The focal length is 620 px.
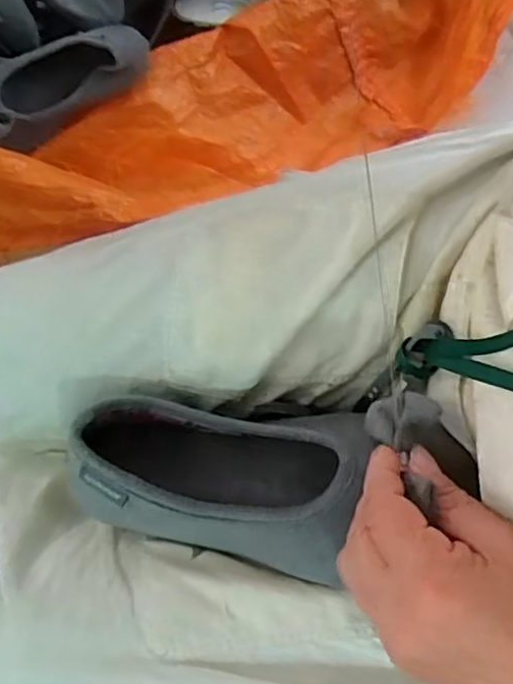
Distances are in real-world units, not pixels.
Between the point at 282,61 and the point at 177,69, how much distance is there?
0.137 m

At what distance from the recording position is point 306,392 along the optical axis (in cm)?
40.8

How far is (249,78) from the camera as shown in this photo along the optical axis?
30.48 inches

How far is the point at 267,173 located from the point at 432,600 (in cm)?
63.5

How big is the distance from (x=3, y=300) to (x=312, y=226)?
0.194m

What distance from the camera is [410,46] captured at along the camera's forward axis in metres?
0.837

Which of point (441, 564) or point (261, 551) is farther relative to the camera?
point (261, 551)

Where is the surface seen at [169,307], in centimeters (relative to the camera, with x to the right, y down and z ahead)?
(-5.3, -2.1, 37.4)

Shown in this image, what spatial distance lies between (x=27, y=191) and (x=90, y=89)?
5.91 inches

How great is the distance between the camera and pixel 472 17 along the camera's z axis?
79.3 centimetres

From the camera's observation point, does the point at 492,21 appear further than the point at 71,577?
Yes

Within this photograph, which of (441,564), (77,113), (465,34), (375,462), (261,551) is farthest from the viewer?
(465,34)

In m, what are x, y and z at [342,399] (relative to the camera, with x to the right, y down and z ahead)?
(0.057, 0.037, 0.417)

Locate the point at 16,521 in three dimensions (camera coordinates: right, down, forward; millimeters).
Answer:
(-151, 112, 401)

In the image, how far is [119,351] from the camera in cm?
37.6

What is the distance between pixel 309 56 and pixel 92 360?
582 millimetres

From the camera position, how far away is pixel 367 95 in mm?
845

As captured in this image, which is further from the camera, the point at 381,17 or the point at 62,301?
the point at 381,17

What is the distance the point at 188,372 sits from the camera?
0.376 m

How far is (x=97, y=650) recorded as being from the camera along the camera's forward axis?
1.155 ft

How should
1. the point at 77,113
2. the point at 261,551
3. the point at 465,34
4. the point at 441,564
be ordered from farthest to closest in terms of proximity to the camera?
1. the point at 465,34
2. the point at 77,113
3. the point at 261,551
4. the point at 441,564

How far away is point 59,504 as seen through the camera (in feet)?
1.392

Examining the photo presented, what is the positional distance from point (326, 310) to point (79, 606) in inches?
8.57
